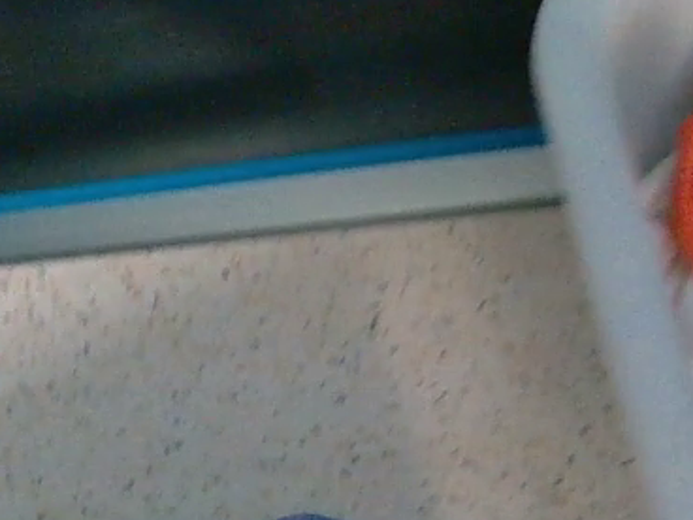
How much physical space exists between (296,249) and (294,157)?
0.041m

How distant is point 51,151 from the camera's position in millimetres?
282

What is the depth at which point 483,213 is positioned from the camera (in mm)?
258

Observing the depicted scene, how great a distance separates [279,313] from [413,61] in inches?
3.72

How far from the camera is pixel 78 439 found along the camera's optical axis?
0.812ft

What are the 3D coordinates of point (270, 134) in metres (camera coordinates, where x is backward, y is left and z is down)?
(-0.277, 0.028, -0.046)

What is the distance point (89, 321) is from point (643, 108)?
194mm

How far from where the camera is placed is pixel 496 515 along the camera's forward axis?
21.6 cm

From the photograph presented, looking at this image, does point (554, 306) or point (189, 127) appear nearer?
point (554, 306)

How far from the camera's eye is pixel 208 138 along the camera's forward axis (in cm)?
27.8

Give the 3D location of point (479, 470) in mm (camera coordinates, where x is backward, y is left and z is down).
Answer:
(-222, -41, 64)

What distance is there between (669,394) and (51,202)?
244 mm

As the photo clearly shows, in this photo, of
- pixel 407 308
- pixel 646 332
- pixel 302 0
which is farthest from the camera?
pixel 407 308

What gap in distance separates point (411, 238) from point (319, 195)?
4.0 cm

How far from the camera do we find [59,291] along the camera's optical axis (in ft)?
0.892

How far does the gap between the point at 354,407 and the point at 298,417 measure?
0.019 m

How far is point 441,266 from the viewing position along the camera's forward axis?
0.824 feet

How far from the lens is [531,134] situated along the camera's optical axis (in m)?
0.267

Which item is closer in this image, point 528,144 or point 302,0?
point 302,0

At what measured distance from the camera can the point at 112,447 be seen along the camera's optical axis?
244 millimetres

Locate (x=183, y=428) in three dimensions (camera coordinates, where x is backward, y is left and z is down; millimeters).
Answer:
(-243, 55, 56)

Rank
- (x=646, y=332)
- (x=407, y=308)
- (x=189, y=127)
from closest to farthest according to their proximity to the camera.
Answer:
(x=646, y=332) < (x=407, y=308) < (x=189, y=127)

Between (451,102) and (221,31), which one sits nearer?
(221,31)
